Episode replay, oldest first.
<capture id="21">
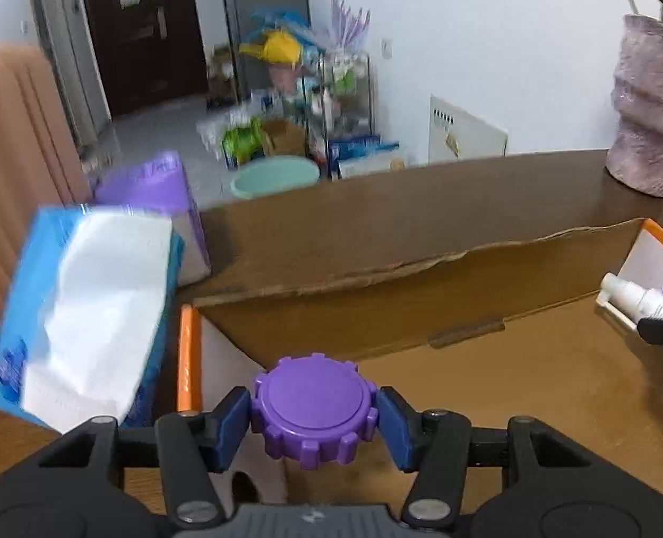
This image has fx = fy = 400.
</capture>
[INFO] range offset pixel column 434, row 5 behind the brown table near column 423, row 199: 0.719 m
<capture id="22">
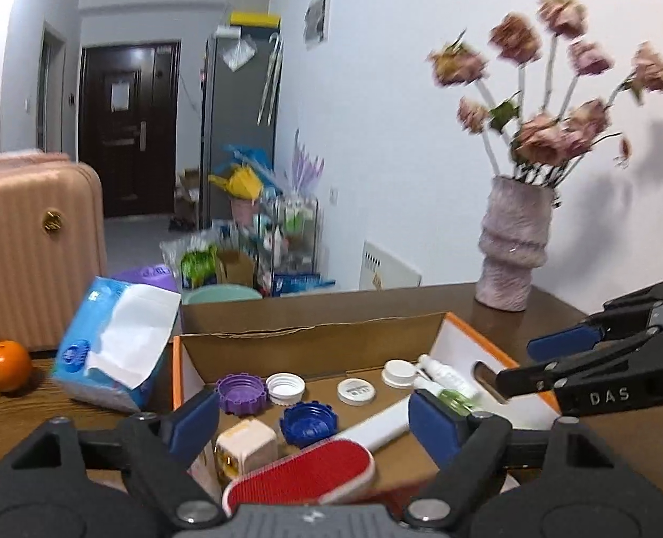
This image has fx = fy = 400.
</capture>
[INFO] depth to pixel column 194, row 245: 2.674 m
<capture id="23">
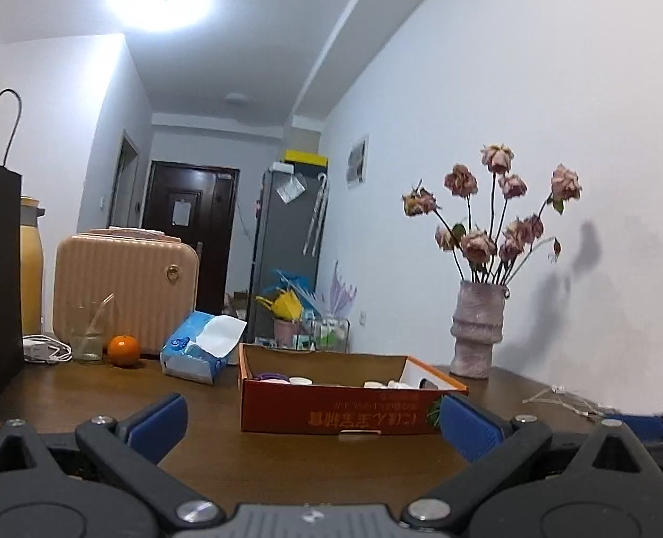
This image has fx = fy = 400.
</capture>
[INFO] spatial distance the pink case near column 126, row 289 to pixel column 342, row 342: 1.856 m
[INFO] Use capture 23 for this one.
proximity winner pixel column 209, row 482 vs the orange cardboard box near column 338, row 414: pixel column 209, row 482
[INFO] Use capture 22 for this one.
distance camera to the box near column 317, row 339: 0.435 m
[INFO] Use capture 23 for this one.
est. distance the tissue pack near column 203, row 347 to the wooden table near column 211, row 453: 0.251 m
